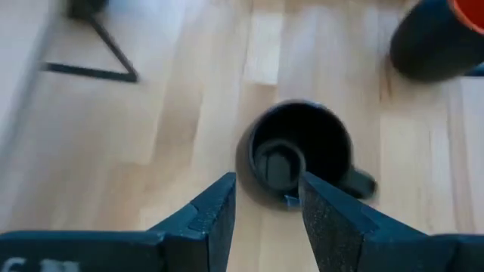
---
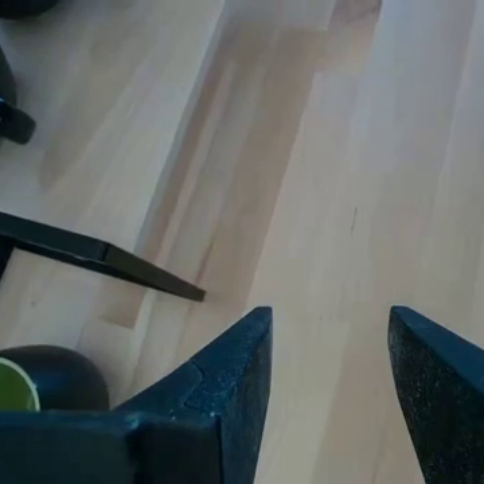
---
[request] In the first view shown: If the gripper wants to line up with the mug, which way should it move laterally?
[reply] right
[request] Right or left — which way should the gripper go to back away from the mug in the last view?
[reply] right
